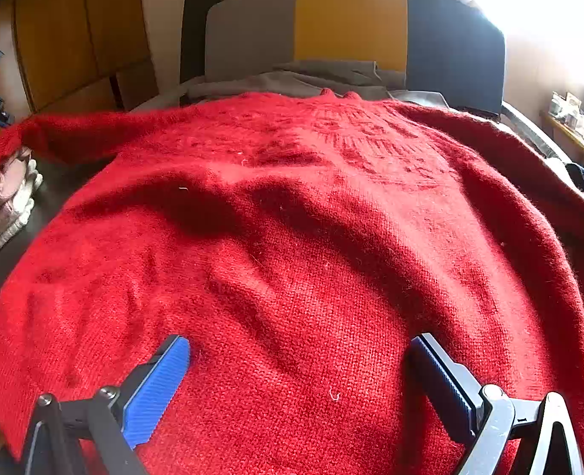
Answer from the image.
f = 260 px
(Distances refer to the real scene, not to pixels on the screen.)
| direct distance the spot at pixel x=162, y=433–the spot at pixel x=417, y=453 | 10.3 centimetres |
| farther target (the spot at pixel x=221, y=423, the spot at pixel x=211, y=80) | the spot at pixel x=211, y=80 |
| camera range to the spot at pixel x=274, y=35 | 71.1 centimetres |
